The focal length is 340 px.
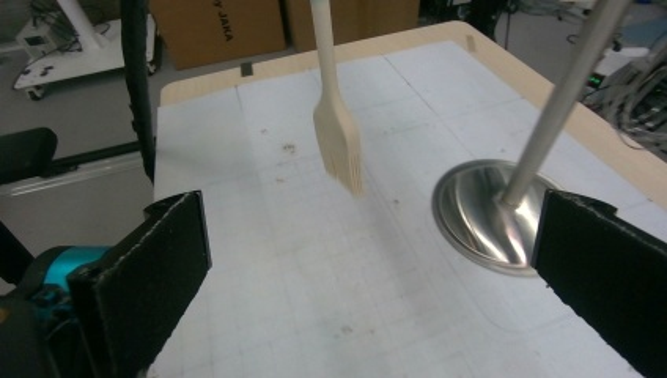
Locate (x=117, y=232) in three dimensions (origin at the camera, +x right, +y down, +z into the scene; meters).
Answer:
(-0.723, 0.147, 1.136)

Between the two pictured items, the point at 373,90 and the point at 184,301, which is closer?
the point at 184,301

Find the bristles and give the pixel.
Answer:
(342, 150)

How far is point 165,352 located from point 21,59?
8.586 feet

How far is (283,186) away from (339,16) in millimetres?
1497

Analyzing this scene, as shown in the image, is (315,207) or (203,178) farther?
(203,178)

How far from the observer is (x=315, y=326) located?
0.944 feet

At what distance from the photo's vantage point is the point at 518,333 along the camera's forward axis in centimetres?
27.4

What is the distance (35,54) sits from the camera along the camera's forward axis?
5.976 ft

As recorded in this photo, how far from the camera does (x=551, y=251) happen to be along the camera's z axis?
79 mm

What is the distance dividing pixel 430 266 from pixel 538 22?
2241 millimetres

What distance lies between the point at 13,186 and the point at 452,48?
163.3 centimetres

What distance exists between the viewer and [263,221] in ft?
1.193

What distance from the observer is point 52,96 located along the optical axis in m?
1.722

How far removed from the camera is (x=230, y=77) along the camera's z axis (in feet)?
1.943

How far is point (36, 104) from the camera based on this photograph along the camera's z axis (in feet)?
5.542

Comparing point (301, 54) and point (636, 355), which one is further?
point (301, 54)

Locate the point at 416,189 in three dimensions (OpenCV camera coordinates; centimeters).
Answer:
(9.1, 0.2, 37.8)
